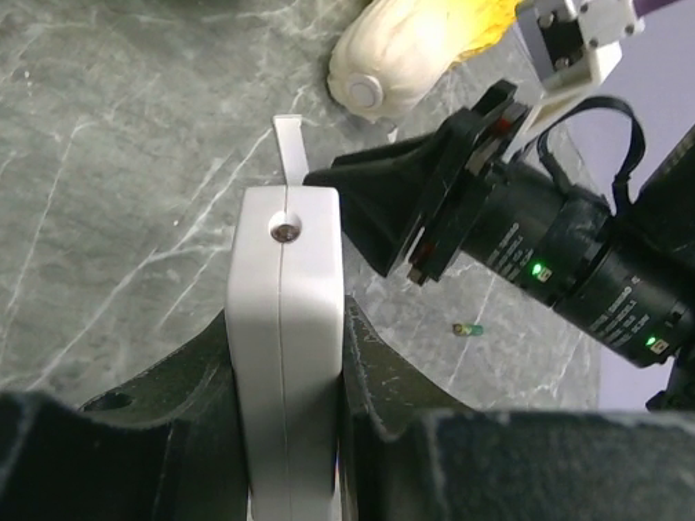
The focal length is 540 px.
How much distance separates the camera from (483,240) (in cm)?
27.0

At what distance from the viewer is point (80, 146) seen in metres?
0.257

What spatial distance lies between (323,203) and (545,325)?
65.6cm

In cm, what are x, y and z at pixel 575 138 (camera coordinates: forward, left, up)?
(86.9, -36.4, 19.6)

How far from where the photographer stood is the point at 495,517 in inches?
1.36

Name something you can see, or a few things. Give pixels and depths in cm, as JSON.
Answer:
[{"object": "white remote", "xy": [286, 252], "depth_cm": 9.4}]

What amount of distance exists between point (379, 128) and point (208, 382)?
1.275 ft

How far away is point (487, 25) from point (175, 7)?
9.89 inches

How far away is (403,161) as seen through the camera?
0.273 m

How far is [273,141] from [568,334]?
0.571 m

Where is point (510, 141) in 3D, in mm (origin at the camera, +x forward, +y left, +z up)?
(244, -73, 54)

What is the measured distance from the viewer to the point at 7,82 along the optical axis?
233 mm

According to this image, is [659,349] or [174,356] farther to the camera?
[659,349]

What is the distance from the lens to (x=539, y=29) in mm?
225

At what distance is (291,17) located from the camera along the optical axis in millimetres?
377

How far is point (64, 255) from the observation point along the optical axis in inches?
9.78

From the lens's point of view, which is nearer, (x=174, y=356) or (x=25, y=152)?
(x=174, y=356)

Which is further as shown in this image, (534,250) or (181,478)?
(534,250)
